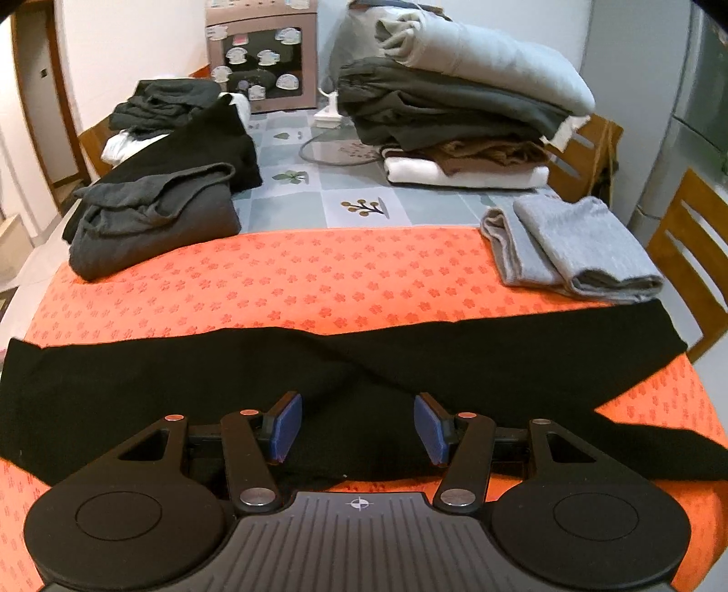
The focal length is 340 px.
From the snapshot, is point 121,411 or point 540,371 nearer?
point 121,411

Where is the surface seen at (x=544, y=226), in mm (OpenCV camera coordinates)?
(210, -103, 335)

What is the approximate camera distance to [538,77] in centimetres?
31.5

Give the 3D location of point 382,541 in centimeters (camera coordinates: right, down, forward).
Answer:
(0.4, 3.9, 5.0)

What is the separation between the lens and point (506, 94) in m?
0.343

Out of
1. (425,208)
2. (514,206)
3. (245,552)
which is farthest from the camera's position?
(425,208)

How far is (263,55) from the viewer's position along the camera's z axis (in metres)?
0.625

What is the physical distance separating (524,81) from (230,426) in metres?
0.477

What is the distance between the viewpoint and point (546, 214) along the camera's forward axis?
34.4 cm

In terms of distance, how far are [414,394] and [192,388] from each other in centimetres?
17.1

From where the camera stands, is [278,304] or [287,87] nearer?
[278,304]

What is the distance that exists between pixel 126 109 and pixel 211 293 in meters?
0.449

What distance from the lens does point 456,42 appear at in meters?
0.283

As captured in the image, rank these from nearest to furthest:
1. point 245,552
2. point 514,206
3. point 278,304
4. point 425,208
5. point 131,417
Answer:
point 245,552 → point 131,417 → point 278,304 → point 514,206 → point 425,208

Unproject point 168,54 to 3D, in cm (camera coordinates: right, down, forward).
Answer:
(-58.4, -80.2, 68.0)

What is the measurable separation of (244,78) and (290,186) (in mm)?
489

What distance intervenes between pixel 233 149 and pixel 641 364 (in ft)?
1.881

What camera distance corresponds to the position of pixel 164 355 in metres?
0.256

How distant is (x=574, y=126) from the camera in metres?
0.807

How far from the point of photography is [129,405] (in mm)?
222

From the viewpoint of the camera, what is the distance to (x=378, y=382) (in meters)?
0.246

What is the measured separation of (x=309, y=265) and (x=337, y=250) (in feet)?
0.122

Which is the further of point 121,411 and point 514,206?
point 514,206
